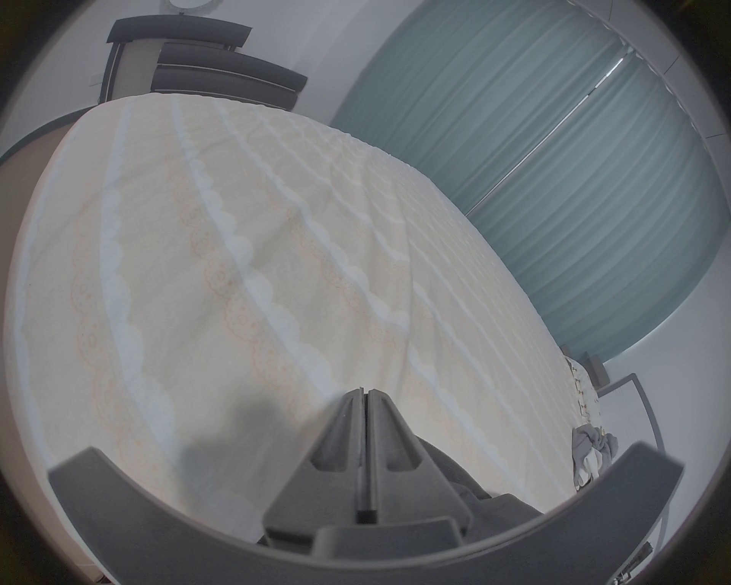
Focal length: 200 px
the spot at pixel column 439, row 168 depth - 133.5cm
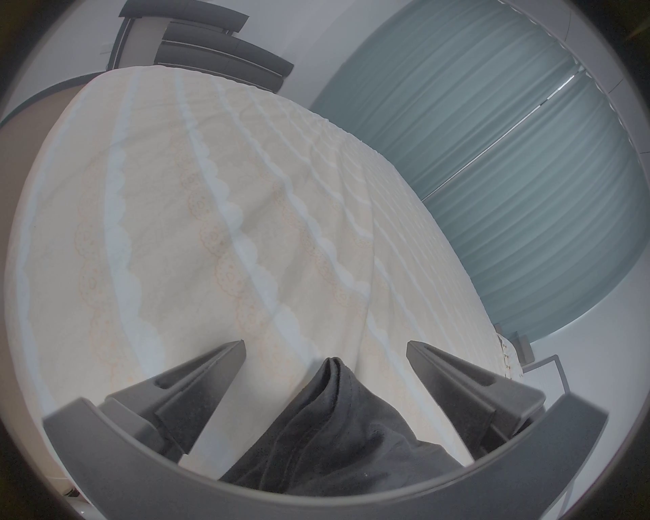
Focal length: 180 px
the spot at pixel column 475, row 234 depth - 114.9cm
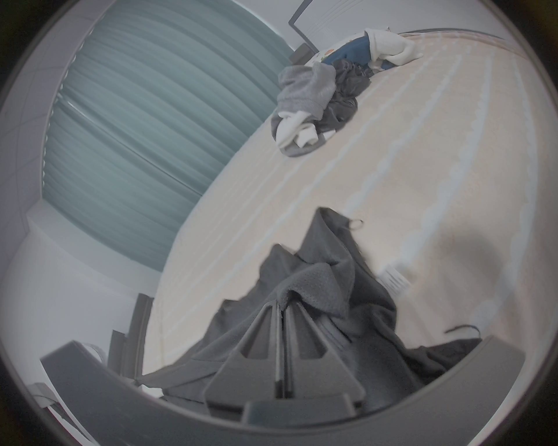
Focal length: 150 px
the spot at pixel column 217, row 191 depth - 76.5cm
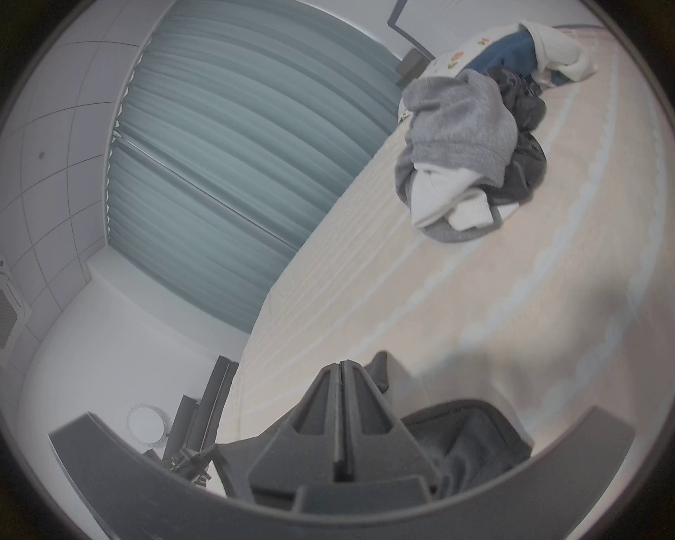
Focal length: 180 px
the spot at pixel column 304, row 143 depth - 116.6cm
